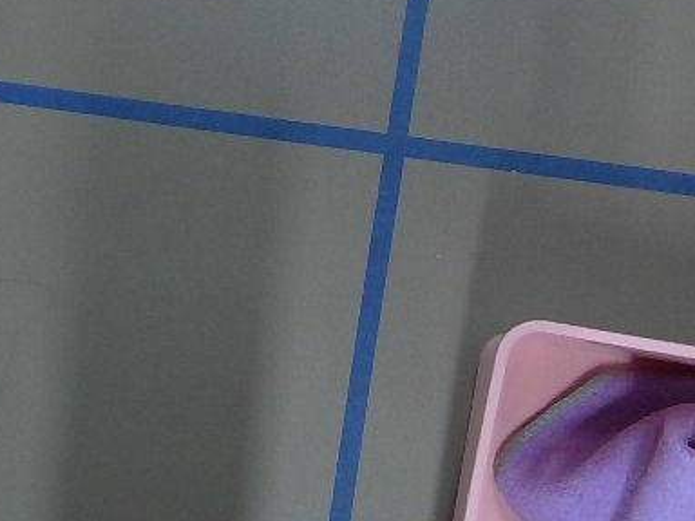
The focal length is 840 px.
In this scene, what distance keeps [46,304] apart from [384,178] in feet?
0.568

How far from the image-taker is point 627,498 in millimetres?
340

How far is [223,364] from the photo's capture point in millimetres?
395

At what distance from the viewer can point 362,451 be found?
1.289 ft

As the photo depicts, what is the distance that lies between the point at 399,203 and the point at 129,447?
173mm

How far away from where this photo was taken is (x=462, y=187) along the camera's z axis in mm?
396

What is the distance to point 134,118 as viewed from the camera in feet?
1.313

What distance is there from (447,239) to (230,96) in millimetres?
124

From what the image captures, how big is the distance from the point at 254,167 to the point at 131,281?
8.0 centimetres

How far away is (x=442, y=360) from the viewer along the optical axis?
1.292 feet

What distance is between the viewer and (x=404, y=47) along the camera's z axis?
399 millimetres

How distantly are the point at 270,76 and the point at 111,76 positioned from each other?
0.077m

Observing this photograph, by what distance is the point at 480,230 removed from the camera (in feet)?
1.296

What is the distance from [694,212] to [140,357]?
0.268 m

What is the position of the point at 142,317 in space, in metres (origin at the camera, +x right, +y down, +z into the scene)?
(-0.098, 0.027, 0.397)

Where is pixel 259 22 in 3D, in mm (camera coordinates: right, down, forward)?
(-42, -113, 401)

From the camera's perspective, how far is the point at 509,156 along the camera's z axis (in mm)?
396

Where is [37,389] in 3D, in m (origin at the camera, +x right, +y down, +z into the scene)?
(-0.149, 0.062, 0.396)
